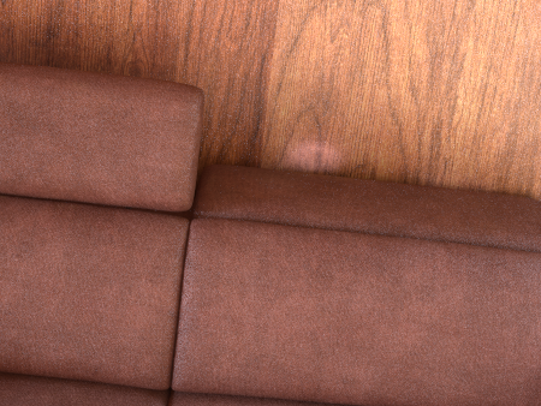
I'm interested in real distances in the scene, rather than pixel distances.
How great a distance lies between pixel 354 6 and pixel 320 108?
0.20 m

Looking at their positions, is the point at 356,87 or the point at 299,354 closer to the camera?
the point at 299,354

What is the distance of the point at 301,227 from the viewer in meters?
1.78

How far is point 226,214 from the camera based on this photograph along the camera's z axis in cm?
181

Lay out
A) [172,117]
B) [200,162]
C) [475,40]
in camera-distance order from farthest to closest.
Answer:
[200,162]
[475,40]
[172,117]

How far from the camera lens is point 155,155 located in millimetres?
1724

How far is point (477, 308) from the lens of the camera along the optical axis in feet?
5.69

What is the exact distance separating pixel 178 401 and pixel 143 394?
6 cm

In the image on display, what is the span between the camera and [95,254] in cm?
173

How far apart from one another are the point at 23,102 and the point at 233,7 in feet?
1.32

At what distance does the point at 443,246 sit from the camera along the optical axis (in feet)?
5.80

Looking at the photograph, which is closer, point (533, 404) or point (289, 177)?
point (533, 404)

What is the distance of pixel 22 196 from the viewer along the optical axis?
194cm

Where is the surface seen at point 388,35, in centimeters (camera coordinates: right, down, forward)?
(21, -30, 187)

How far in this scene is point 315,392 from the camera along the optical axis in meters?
1.74

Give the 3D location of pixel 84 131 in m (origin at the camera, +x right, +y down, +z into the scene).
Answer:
(-0.30, -0.12, 1.72)

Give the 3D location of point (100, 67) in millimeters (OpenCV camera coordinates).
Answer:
(-304, -243, 1913)

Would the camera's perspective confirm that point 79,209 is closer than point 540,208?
Yes

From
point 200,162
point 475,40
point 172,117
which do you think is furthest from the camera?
point 200,162

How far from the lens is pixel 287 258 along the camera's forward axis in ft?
5.70

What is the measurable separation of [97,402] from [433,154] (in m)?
0.74

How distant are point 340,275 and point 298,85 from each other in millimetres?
380

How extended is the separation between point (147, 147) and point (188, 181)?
9 cm
